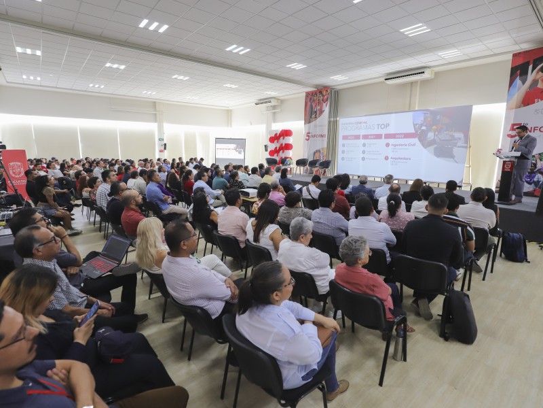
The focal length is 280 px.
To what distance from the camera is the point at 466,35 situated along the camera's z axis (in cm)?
628

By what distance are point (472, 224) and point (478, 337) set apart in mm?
1707

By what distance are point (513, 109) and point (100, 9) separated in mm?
9729

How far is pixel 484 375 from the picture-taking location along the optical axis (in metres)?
2.12

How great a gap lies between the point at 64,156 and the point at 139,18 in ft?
36.9

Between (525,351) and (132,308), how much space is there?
3473 millimetres

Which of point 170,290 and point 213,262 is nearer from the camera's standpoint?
point 170,290

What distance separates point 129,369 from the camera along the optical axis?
1473mm

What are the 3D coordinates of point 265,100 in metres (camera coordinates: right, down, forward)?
(-0.30, -5.31, 14.44)

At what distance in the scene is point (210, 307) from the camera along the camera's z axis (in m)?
1.96

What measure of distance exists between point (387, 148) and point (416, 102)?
1801 mm

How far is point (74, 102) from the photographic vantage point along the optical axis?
13.2 meters

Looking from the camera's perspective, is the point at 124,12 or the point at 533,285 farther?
the point at 124,12

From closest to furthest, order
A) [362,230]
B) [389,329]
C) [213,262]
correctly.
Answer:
[389,329]
[213,262]
[362,230]

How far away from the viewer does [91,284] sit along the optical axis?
2.49 metres

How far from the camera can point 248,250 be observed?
3.07 metres

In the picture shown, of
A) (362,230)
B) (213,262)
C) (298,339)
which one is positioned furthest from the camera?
(362,230)

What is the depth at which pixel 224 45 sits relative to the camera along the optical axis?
7.20m

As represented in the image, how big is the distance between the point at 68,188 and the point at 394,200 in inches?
278

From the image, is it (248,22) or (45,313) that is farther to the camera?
(248,22)

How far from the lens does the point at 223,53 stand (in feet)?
25.5

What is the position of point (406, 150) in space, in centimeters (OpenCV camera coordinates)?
(454, -180, 941)

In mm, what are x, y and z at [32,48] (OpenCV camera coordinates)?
(-6063, -3942, 7102)
